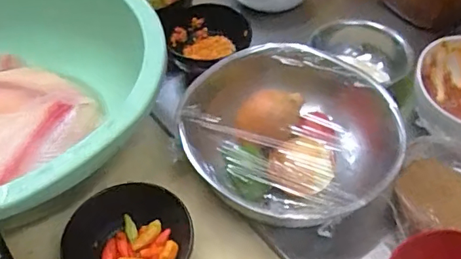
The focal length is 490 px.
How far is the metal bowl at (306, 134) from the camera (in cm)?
51.5
